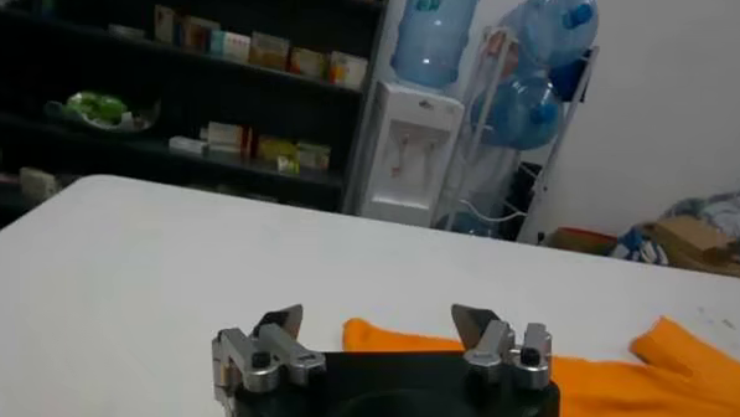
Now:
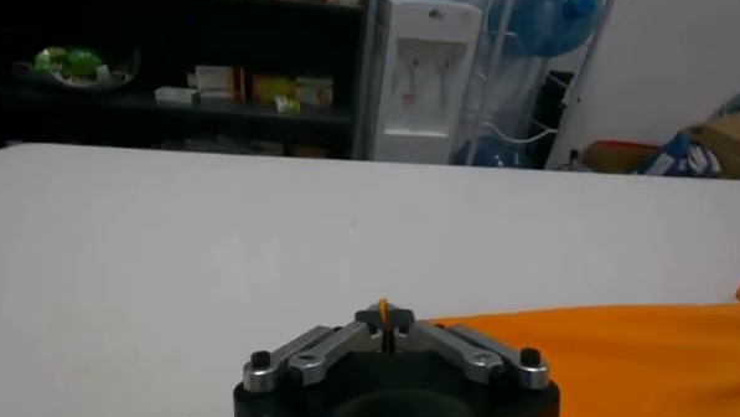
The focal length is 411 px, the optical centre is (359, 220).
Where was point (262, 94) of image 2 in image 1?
[266, 153]
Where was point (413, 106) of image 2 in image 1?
[400, 178]
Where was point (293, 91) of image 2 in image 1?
[293, 153]
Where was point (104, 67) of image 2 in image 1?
[129, 114]
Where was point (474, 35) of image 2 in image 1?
[456, 125]
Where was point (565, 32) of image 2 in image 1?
[533, 132]
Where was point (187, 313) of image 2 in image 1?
[230, 302]
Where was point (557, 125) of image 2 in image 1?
[526, 209]
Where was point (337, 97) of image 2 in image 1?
[333, 163]
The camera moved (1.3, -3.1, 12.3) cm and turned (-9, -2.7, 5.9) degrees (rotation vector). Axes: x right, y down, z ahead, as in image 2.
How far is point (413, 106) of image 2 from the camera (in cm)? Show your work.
Same point in image 1: (400, 178)
Lens distortion: small
Corrected for the turn = (400, 178) rotated by (9, 2.7, -5.9) degrees = (413, 106)
Shift in x = 413 - 413 = 0 px, too small to triangulate
Depth by eye ≈ 140.9 cm
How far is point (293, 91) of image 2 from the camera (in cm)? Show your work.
Same point in image 1: (293, 153)
Lens distortion: small
Corrected for the turn = (293, 153) rotated by (9, 2.7, -5.9) degrees = (301, 92)
Shift in x = 301 - 293 = 8 px, too small to triangulate
Depth by eye ≈ 156.4 cm
